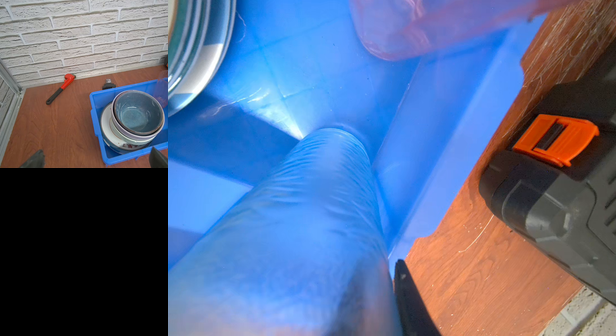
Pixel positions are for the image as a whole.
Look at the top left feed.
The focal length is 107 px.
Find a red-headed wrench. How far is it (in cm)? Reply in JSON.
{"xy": [61, 87], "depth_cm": 58.8}
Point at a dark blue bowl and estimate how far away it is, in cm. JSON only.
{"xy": [137, 112], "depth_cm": 37.9}
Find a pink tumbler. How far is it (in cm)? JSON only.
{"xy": [165, 87], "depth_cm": 40.0}
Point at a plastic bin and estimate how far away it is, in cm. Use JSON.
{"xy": [162, 146], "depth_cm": 29.2}
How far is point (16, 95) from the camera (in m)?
0.631
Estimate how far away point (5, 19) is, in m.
0.439
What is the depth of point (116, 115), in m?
0.313
